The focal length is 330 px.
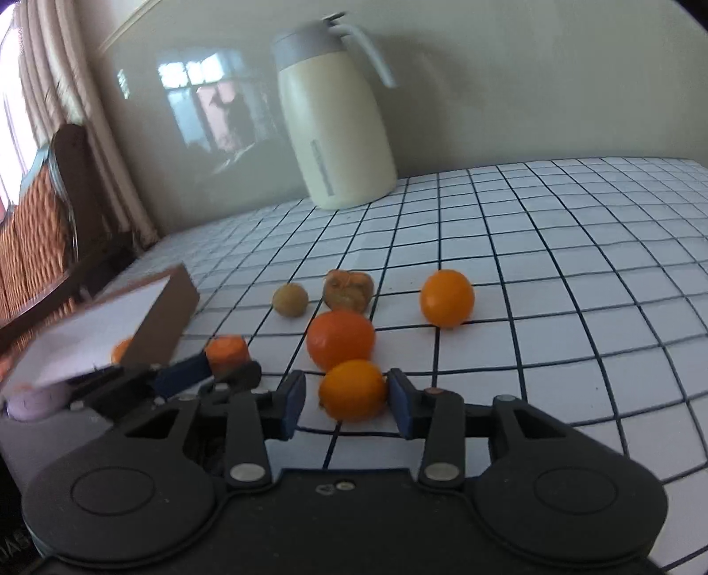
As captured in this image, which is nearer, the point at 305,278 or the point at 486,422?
the point at 486,422

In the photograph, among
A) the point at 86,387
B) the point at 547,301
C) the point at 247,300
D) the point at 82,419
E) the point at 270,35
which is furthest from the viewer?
the point at 270,35

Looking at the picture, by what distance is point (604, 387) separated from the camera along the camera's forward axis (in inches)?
4.95

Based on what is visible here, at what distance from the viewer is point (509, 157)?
459mm

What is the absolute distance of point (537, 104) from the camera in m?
0.39

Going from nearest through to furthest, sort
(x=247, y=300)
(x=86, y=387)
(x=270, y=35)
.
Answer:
(x=86, y=387)
(x=247, y=300)
(x=270, y=35)

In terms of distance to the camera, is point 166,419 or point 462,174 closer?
point 166,419

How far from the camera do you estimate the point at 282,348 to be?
0.23 metres

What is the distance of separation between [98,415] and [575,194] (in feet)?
1.51

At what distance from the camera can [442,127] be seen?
1.521 ft

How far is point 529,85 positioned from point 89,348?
2.427 ft

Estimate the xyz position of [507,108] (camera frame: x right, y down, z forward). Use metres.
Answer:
(0.252, -0.305, 0.413)

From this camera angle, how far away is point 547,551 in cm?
3.2

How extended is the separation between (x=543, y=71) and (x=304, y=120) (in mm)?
386

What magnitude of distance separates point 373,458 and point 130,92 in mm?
850

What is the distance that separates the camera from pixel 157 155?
61.3 centimetres

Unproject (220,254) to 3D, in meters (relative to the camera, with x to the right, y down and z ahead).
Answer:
(-0.185, -0.067, 0.449)

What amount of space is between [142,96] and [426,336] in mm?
777

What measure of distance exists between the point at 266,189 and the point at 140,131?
1.217 feet

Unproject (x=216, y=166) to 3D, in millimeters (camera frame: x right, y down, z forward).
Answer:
(-270, -277, 601)

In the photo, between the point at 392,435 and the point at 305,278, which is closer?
the point at 392,435

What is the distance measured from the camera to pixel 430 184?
0.44 metres

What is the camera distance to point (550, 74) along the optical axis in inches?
13.96
